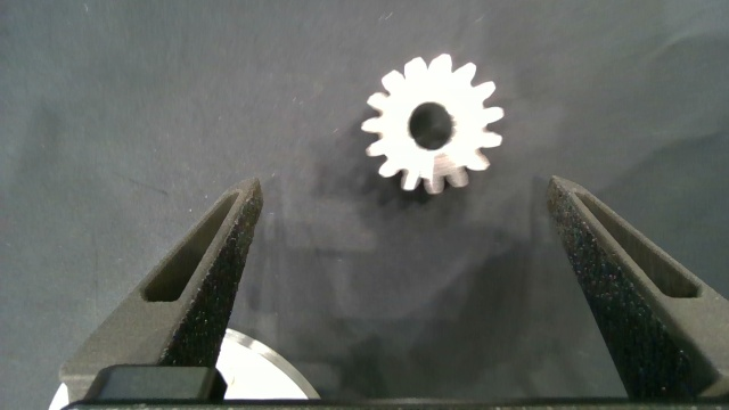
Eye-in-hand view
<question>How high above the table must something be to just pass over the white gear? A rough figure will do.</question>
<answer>Approx. 27 millimetres</answer>
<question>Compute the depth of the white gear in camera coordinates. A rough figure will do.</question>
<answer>Approx. 114 millimetres</answer>
